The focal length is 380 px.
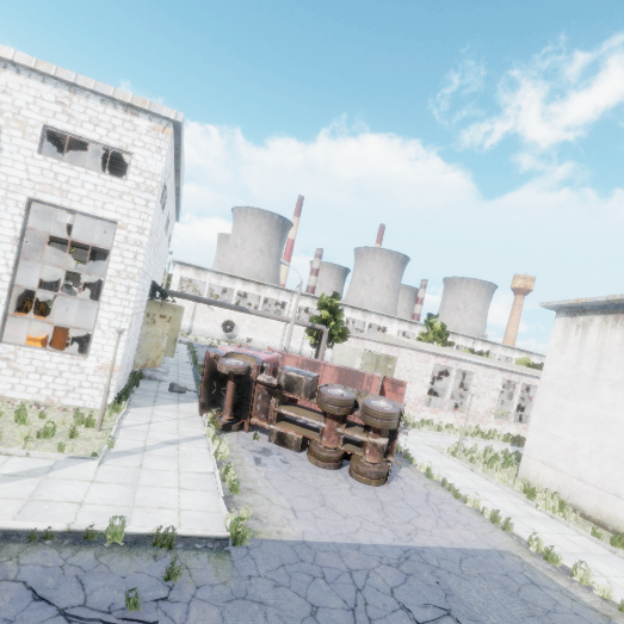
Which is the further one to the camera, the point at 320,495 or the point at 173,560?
the point at 320,495

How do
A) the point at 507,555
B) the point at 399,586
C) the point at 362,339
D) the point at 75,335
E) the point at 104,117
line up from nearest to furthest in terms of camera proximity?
the point at 399,586, the point at 507,555, the point at 104,117, the point at 75,335, the point at 362,339

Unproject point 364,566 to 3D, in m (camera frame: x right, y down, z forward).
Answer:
(1.10, 5.41, 7.84)

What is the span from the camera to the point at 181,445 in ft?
39.6

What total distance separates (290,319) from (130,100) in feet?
87.0

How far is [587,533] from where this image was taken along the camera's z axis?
41.0 feet

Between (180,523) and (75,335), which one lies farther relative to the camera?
(75,335)

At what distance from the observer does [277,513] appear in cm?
917

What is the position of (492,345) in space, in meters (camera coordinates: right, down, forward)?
(33.12, 6.49, 71.95)

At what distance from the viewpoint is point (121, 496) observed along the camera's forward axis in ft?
26.9

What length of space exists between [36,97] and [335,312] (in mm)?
32102

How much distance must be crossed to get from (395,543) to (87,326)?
28.3 meters

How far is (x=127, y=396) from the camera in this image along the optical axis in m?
15.5

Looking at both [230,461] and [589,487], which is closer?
[230,461]

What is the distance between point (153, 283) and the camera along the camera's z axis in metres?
21.5

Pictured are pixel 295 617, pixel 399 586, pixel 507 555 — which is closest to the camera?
pixel 295 617

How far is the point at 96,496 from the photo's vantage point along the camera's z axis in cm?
796

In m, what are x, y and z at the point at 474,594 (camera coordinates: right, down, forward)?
(3.34, 5.86, 7.72)

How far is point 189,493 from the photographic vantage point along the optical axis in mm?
9101

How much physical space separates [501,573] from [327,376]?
11363 millimetres

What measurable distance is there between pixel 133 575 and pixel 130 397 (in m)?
10.8

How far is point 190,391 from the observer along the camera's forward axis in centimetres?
1981

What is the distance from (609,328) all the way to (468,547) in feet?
35.2
